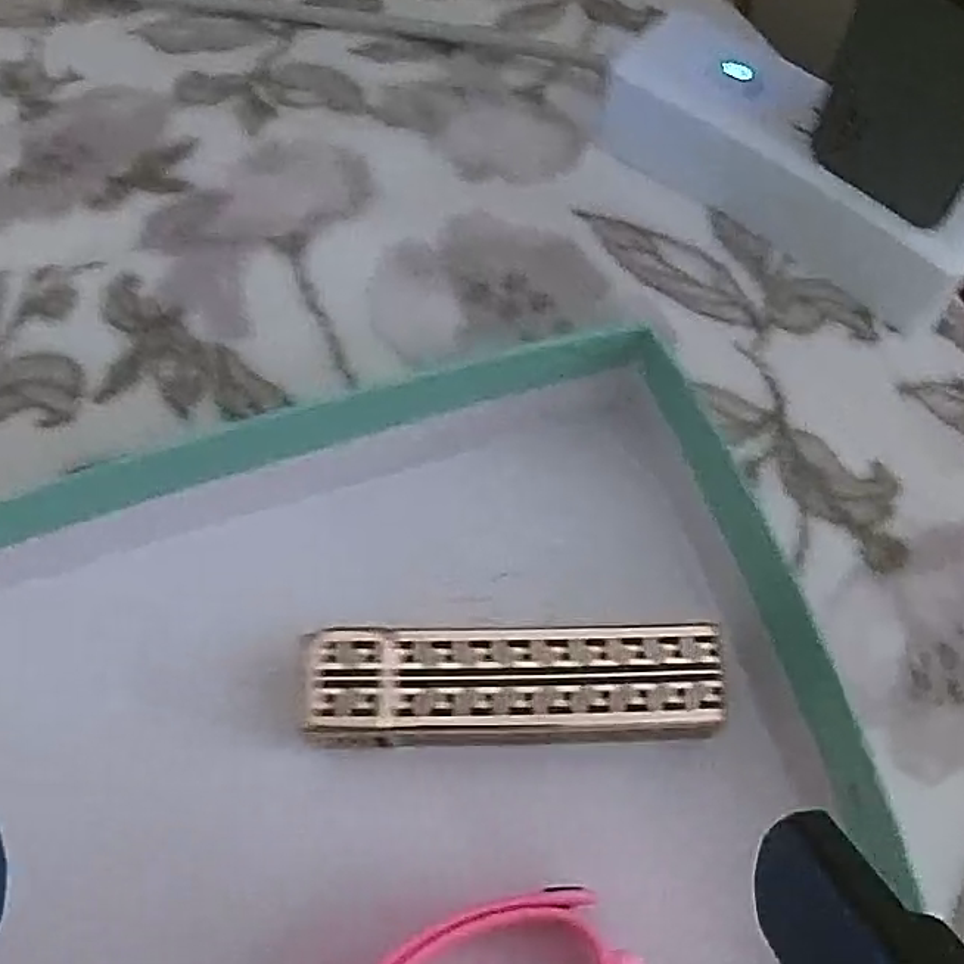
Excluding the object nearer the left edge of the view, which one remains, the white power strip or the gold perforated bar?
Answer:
the white power strip
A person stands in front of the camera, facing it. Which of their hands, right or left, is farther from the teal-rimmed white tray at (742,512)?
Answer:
right
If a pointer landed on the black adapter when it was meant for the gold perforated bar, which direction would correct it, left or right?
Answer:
left
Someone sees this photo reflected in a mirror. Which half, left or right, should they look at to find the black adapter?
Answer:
left
